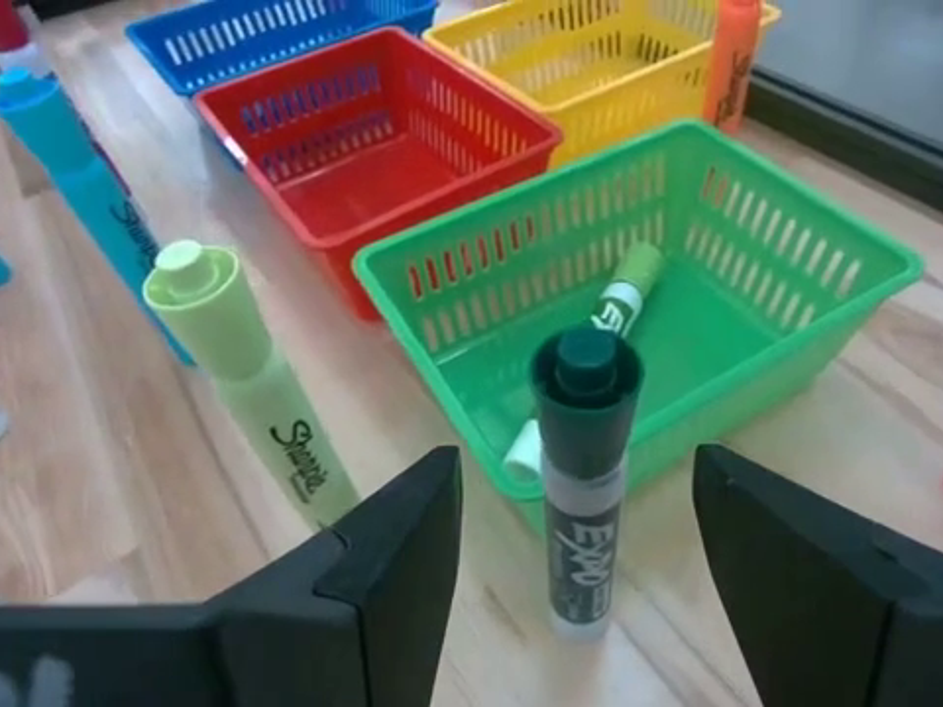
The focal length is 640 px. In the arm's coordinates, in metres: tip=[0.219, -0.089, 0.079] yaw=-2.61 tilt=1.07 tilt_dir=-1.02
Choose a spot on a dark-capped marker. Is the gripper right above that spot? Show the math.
Dark-capped marker: pixel (582, 482)
Where the gripper would land: (578, 464)
Error right in the image ≈ 0.001 m
Error up in the image ≈ 0.000 m
Image right, in the arm's axes = (cos(yaw), sin(yaw)) = (cos(-2.61), sin(-2.61)) = (-0.862, -0.507)
Image up, in the arm's axes = (-sin(yaw), cos(yaw)) = (0.507, -0.862)
Move = error right × image right + error up × image up = 0.001 × (-0.862, -0.507) + 0.000 × (0.507, -0.862) = (-0.001, -0.001) m
Goal = tip + move = (0.219, -0.089) + (-0.001, -0.001) = (0.218, -0.090) m
Distance to move = √((-0.001)² + (-0.001)²) = 0.001 m
Lined up (within 0.02 m)? 0.001 < 0.02, so yes
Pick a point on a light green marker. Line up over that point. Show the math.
Light green marker: pixel (250, 380)
Where the gripper would land: (578, 464)
Error right in the image ≈ -0.069 m
Error up in the image ≈ 0.029 m
Image right, in the arm's axes = (cos(yaw), sin(yaw)) = (cos(-2.61), sin(-2.61)) = (-0.862, -0.507)
Image up, in the arm's axes = (-sin(yaw), cos(yaw)) = (0.507, -0.862)
Move = error right × image right + error up × image up = -0.069 × (-0.862, -0.507) + 0.029 × (0.507, -0.862) = (0.074, 0.010) m
Goal = tip + move = (0.219, -0.089) + (0.074, 0.010) = (0.293, -0.079) m
Distance to move = √(0.074² + 0.010²) = 0.075 m
Lined up before moving (within 0.02 m)? 0.075 ≥ 0.02, so no
